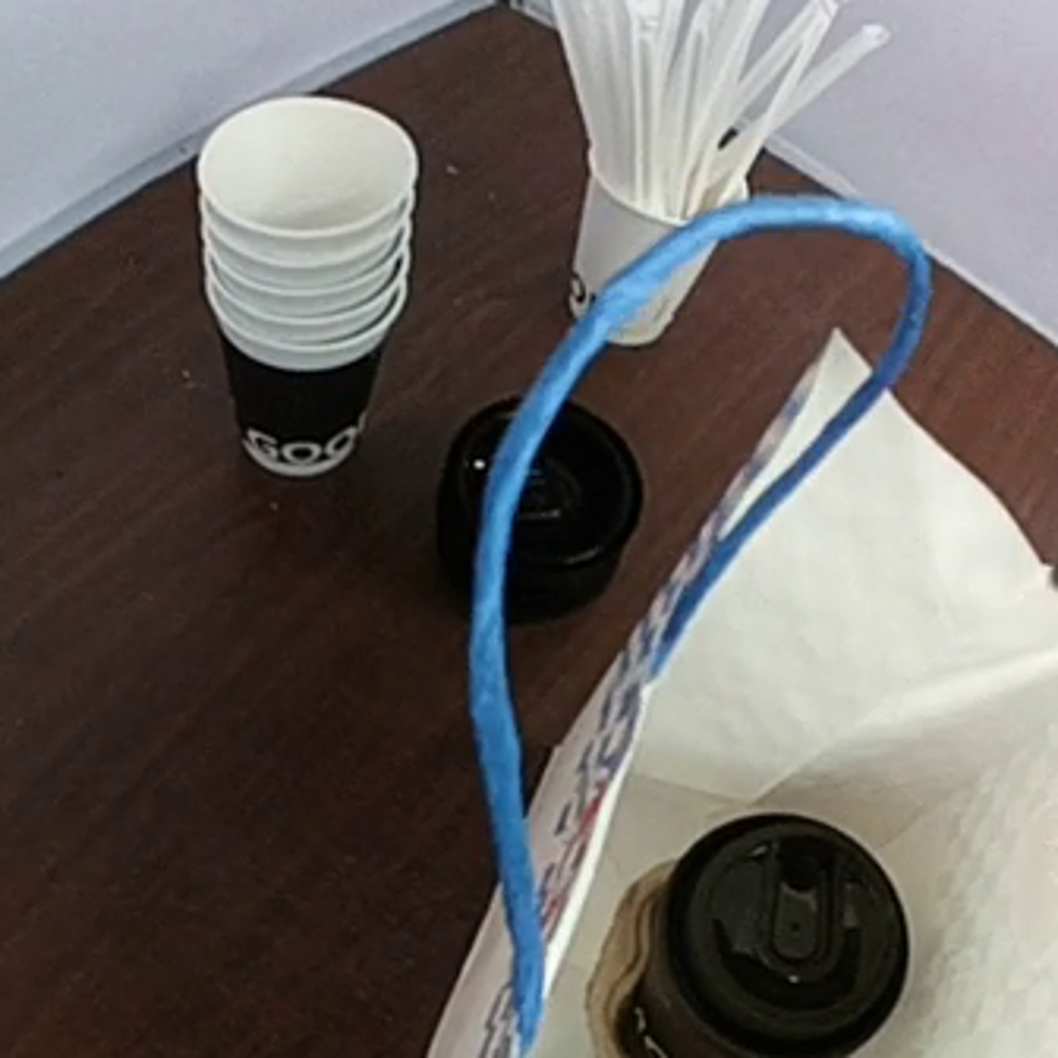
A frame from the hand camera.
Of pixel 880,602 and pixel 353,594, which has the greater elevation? pixel 880,602
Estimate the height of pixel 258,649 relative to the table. approx. 0.0 in
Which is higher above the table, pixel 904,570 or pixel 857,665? pixel 904,570
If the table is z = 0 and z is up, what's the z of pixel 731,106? approx. 5.6 in
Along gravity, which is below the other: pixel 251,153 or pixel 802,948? pixel 802,948
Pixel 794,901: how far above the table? approx. 5.1 in
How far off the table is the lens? approx. 17.3 in
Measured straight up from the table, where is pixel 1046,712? approx. 7.2 in
